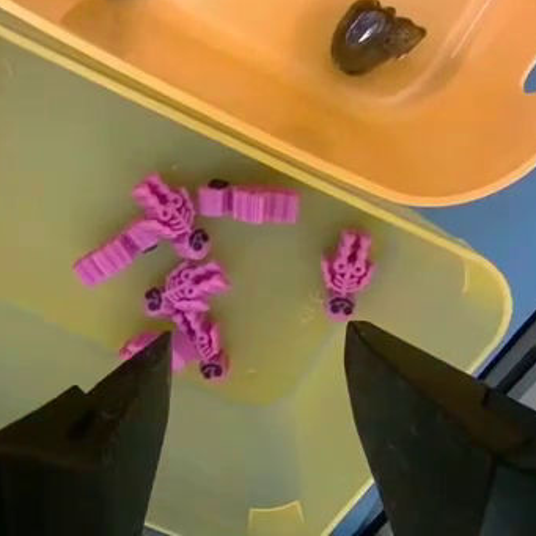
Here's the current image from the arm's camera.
<question>Someone sees this photo directly on a screen. Which half, left or right, should they look at to find the dark brown trinket?</question>
<answer>Right</answer>
<question>In a horizontally flipped print of this photo, which half, right or left, should you tell a friend to check for the dark brown trinket?</question>
<answer>Left</answer>
